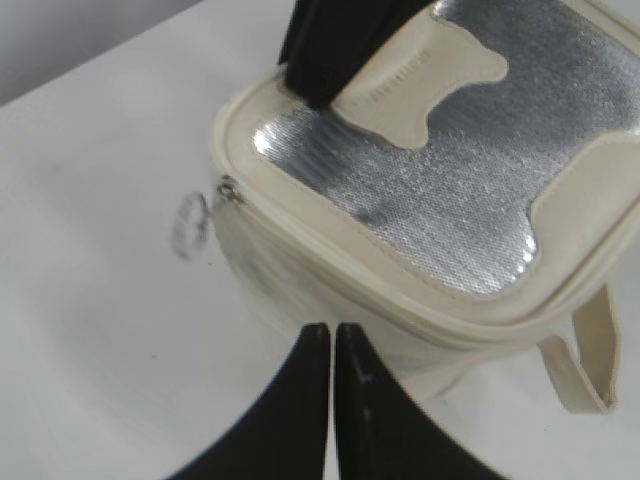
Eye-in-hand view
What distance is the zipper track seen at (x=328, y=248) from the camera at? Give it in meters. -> 0.167m
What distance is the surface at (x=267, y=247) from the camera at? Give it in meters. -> 0.181m
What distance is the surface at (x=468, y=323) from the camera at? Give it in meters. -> 0.157m
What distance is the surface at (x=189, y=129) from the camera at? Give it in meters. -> 0.390m
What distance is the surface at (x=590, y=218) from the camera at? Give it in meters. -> 0.180m
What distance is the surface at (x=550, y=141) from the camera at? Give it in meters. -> 0.199m
